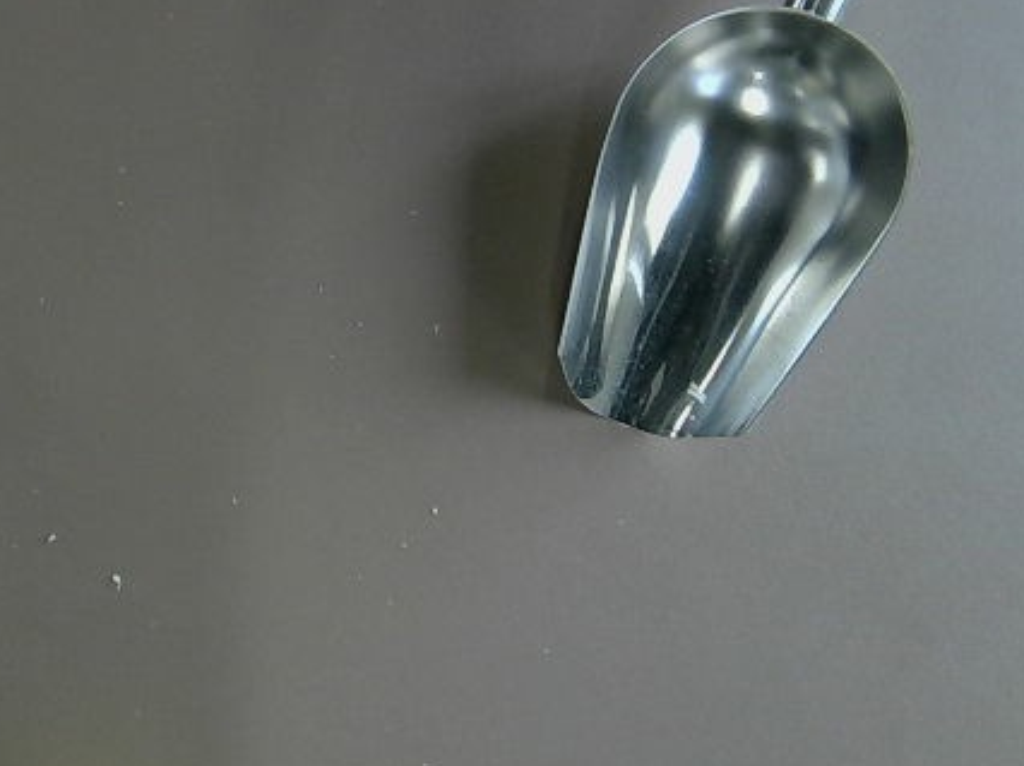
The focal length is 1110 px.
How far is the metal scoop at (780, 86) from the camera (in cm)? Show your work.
True size ≈ 8.4 cm
Edge pixels: (660, 46), (909, 129)
Apparent size = √((909 - 660)² + (129 - 46)²) = 262 px
Distance from the camera = focal length × true size / apparent size = 1110 × 8.4 / 262 = 35.6 cm
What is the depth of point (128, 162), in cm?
39.9
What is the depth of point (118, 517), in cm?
38.9
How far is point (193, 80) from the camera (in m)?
0.401
